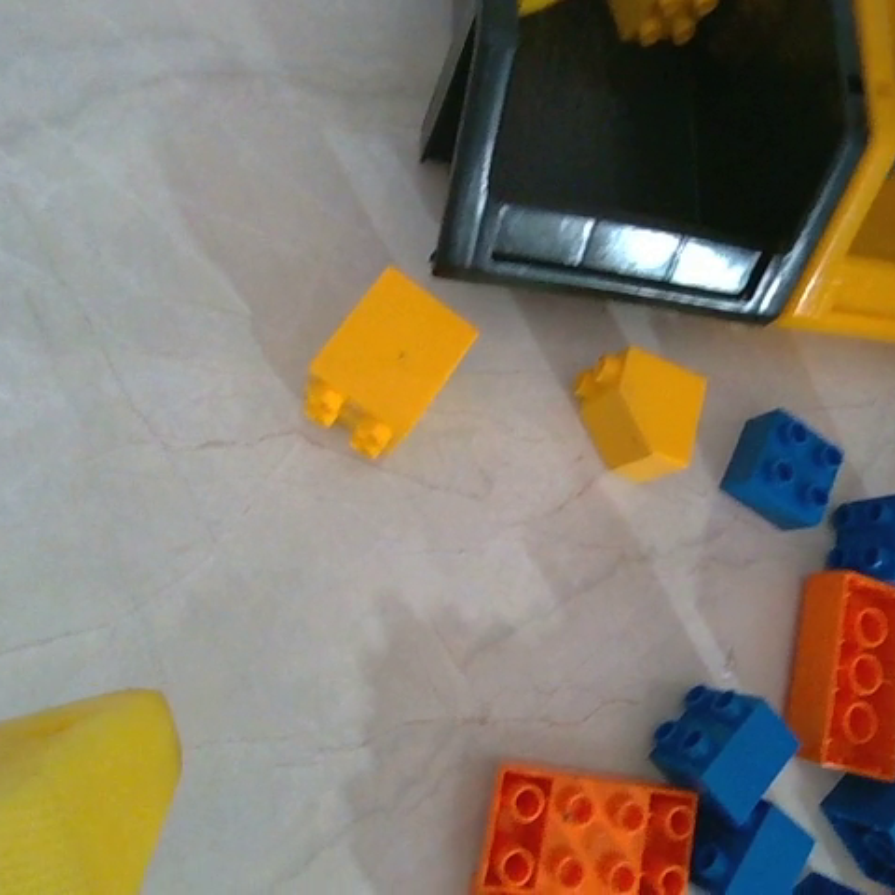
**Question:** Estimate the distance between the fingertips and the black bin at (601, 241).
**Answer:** 16.3 cm

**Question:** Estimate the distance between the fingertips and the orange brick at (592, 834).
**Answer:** 13.3 cm

